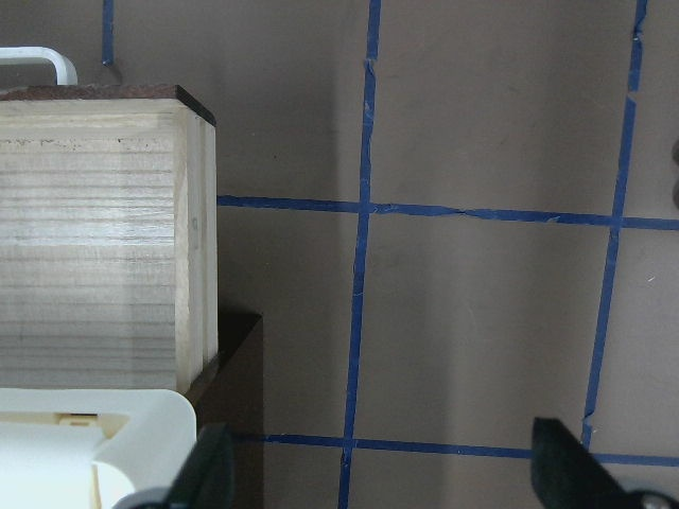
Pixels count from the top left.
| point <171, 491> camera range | 11cm |
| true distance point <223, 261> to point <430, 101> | 25cm |
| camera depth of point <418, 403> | 49cm |
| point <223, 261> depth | 48cm |
